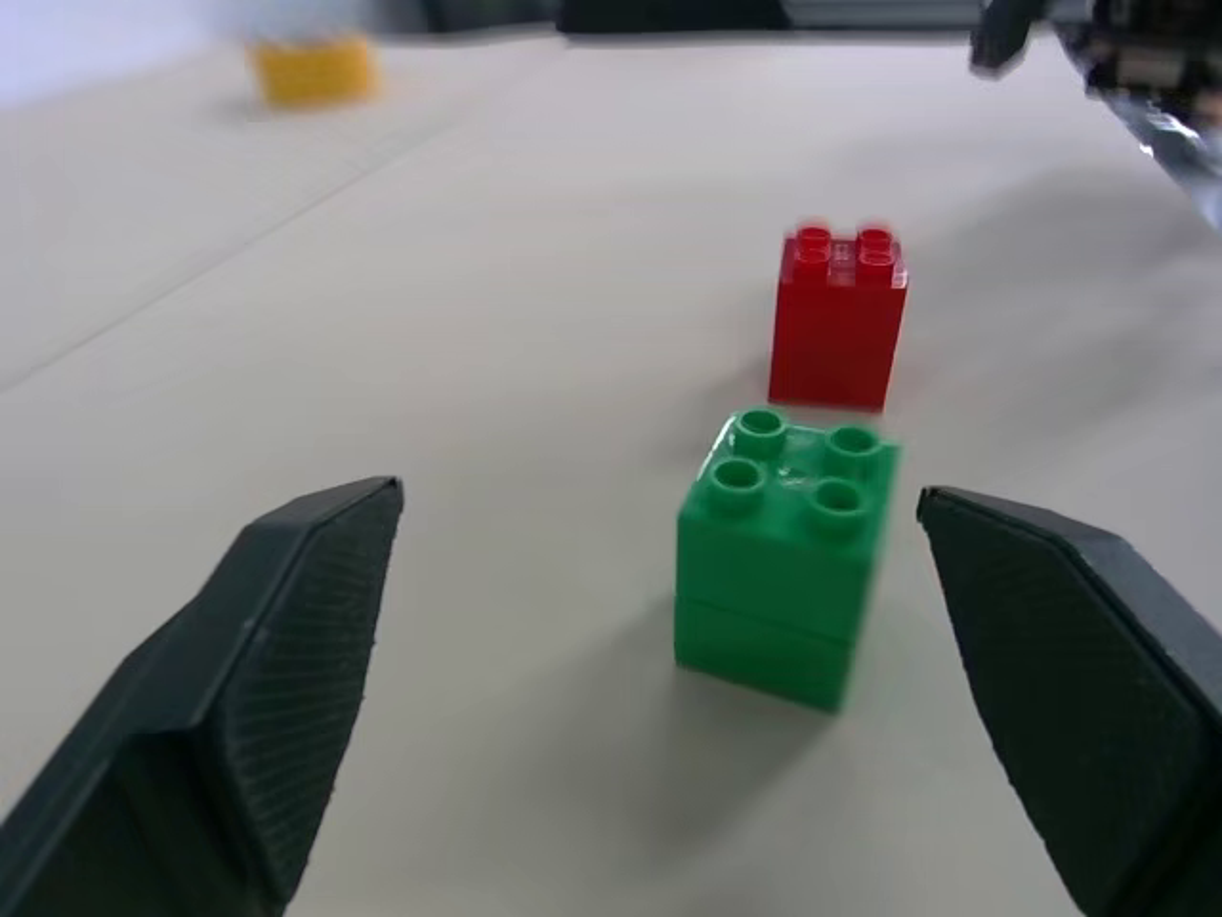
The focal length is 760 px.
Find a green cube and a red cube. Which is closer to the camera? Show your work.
Green cube: pixel (783, 554), depth ≈ 12.0 cm
Red cube: pixel (839, 316), depth ≈ 19.8 cm
Compare the depths: 12.0 < 19.8
Closer to the camera: green cube
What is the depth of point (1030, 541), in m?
0.08
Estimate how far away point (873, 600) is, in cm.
15.3
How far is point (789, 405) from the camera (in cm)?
21.5
